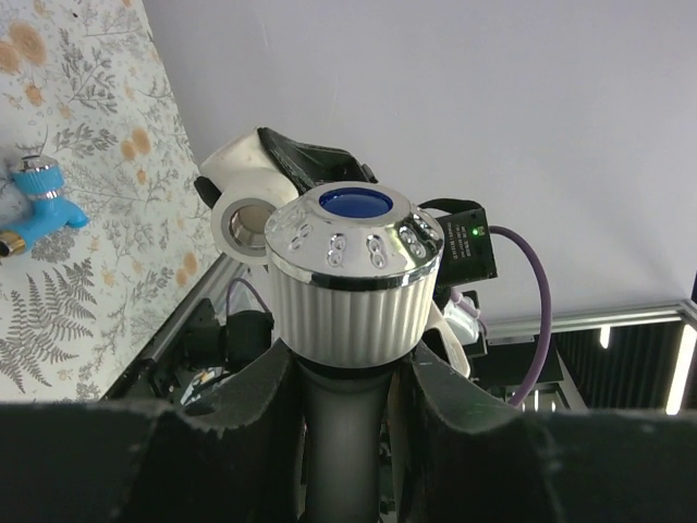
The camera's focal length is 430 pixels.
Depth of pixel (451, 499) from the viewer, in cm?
6.0

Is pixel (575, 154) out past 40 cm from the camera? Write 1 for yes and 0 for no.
1

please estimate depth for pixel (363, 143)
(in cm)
79.1

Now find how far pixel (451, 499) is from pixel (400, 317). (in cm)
3.7

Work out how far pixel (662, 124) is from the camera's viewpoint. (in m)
0.739

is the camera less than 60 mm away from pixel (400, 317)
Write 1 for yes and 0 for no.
0

